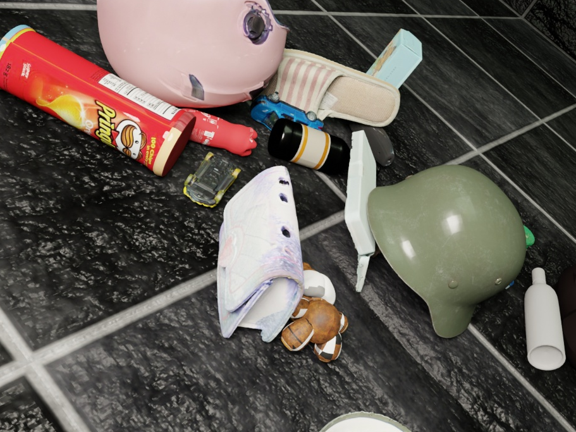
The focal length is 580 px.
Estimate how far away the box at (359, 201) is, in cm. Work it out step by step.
Endpoints: (361, 130), (360, 292)
Physical span ≈ 21.9 cm
Span in the image = sqrt((361 - 360)^2 + (292 - 130)^2) = 162 px
Depth = focal length * physical span / span in the image = 580 * 21.9 / 162 = 78.4 cm
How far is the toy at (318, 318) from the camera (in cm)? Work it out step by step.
Endpoints: (317, 271), (292, 351)
Physical span ≈ 9.5 cm
Span in the image = sqrt((317 - 292)^2 + (351 - 271)^2) = 84 px
Depth = focal length * physical span / span in the image = 580 * 9.5 / 84 = 65.6 cm
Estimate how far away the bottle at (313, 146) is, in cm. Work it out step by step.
Endpoints: (269, 135), (349, 160)
Physical span ≈ 13.0 cm
Span in the image = sqrt((349 - 269)^2 + (160 - 135)^2) = 84 px
Depth = focal length * physical span / span in the image = 580 * 13.0 / 84 = 89.8 cm
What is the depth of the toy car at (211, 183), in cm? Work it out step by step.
Endpoints: (224, 159), (194, 202)
Physical span ≈ 6.7 cm
Span in the image = sqrt((224 - 194)^2 + (202 - 159)^2) = 52 px
Depth = focal length * physical span / span in the image = 580 * 6.7 / 52 = 74.7 cm
